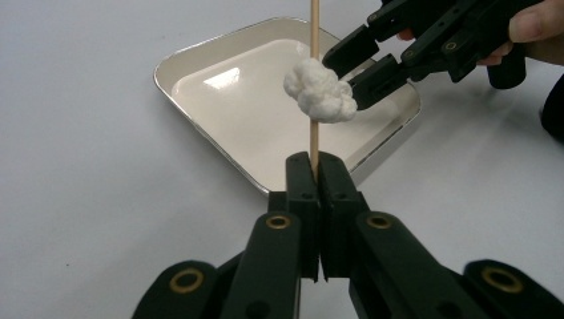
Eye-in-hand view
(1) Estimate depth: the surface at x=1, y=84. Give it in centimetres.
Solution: 19.4
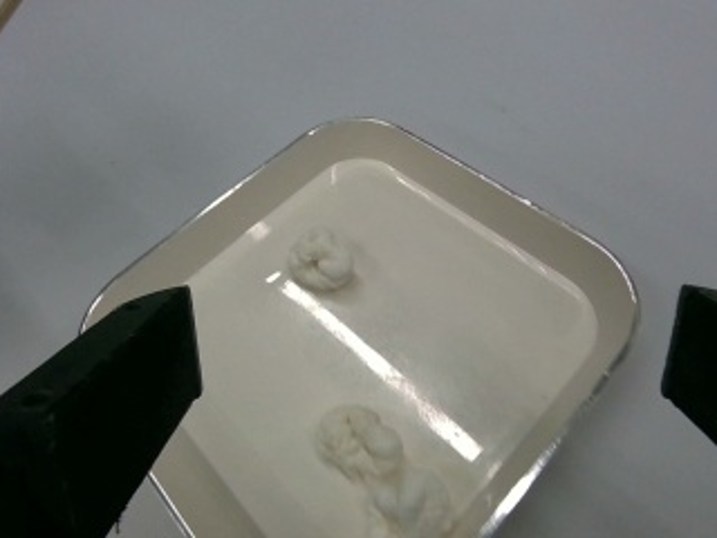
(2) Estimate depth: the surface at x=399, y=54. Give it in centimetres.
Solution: 26.1
